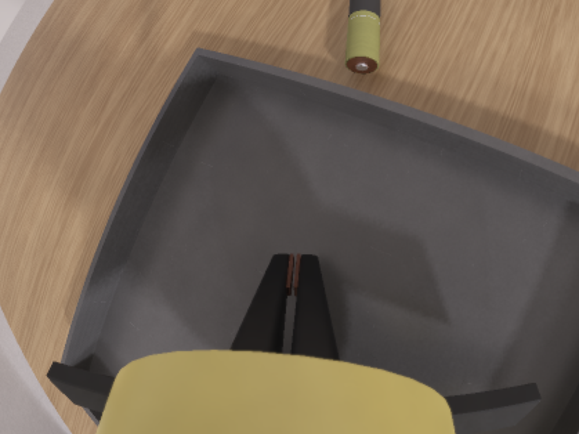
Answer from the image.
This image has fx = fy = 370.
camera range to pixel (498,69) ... 12.3cm
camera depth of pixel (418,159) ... 12.8cm
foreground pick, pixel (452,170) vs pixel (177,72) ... Pixel (452,170)
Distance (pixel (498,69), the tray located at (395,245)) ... 8.2cm
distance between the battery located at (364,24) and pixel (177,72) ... 11.3cm
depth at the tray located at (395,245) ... 12.7cm
